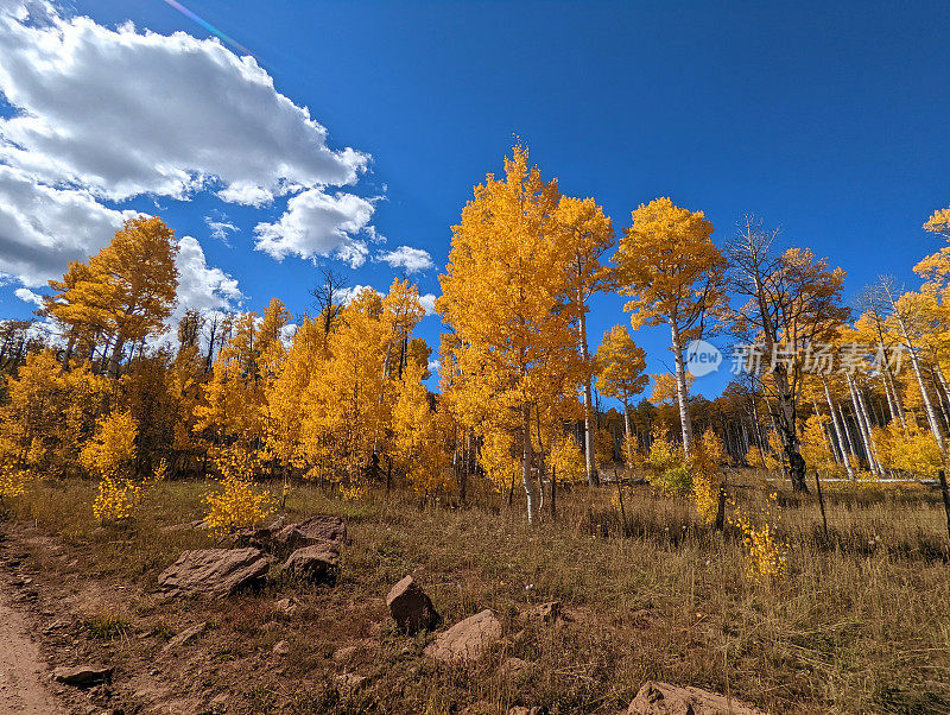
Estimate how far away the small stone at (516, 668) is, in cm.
388.3
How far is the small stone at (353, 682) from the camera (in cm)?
377.2
